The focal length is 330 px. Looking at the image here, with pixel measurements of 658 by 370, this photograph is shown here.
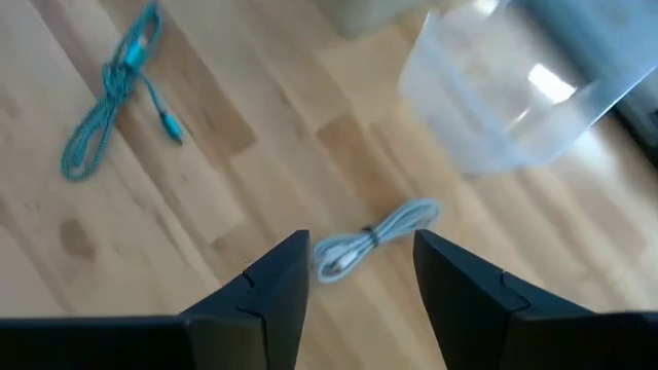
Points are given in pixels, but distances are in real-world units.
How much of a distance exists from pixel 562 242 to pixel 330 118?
0.249 metres

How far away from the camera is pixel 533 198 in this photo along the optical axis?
0.317 metres

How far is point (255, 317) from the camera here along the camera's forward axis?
0.057 meters

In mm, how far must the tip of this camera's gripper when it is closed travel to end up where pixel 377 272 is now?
178

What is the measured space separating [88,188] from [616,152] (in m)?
0.492

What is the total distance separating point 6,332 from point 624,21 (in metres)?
0.425

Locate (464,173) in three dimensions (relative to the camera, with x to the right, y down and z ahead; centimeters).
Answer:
(11.9, -1.1, 31.0)

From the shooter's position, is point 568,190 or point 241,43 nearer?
point 241,43

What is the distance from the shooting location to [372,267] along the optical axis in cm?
27.7

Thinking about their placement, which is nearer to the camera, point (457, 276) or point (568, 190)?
point (457, 276)

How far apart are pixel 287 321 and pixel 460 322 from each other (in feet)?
0.128

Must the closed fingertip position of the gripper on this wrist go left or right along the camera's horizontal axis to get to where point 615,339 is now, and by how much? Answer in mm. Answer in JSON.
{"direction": "right", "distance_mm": 22}

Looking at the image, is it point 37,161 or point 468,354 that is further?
point 37,161

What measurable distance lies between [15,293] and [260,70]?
0.245 meters

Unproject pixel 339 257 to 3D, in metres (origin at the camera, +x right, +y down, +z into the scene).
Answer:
(0.003, 0.057, 0.264)

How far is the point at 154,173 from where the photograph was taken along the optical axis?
0.262 metres

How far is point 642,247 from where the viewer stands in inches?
12.92

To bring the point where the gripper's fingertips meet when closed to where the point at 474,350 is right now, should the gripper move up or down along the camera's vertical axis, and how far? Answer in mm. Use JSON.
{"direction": "down", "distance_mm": 17}

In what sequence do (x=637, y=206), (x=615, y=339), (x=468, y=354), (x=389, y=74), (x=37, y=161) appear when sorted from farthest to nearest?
(x=637, y=206) → (x=389, y=74) → (x=37, y=161) → (x=468, y=354) → (x=615, y=339)

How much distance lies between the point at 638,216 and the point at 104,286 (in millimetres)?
488

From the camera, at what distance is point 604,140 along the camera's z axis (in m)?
0.345

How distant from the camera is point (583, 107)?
1.113 ft

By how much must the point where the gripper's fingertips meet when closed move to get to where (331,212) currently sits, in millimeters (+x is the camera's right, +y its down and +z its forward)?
(-14, 4, 172)

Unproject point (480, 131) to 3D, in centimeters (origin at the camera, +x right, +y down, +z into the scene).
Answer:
(10.9, -4.1, 25.0)

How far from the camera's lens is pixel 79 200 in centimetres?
24.8

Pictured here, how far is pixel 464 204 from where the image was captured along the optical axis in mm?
304

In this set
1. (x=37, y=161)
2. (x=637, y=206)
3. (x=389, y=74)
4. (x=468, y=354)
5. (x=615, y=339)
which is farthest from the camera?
(x=637, y=206)
